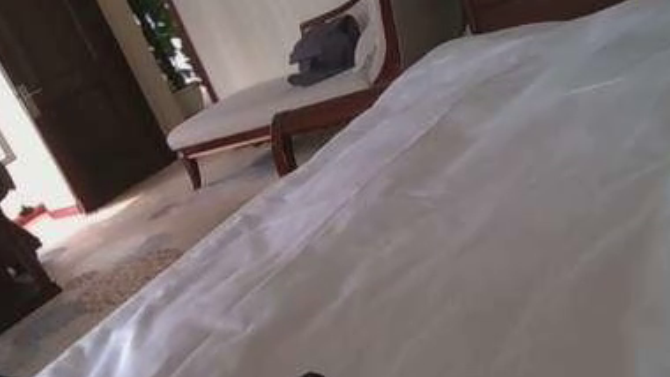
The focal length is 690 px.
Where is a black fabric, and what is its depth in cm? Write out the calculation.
Pixel: (325, 48)
Edge pixels: (293, 63), (358, 35)
Span in the image = sqrt((358 - 293)^2 + (63 - 35)^2) = 71 px
Real span: about 36.1 cm
Distance = focal length * real span / span in the image = 690 * 36.1 / 71 = 350.8 cm
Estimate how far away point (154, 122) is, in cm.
536.8
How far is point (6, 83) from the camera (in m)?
4.688
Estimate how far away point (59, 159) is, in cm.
490.1
